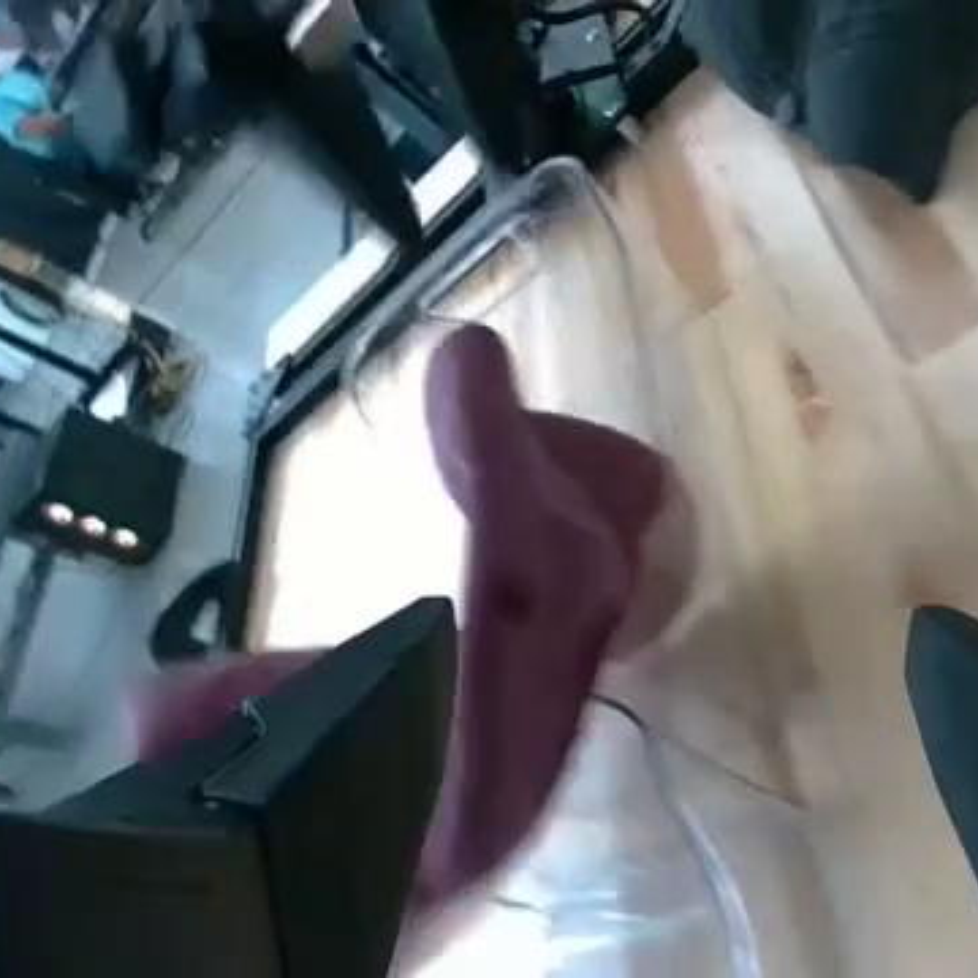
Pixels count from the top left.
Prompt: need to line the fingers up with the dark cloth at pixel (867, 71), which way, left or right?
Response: right

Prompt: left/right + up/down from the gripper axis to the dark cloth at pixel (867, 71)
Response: 91mm right / 98mm up

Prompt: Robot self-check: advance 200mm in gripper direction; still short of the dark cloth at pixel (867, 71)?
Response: yes

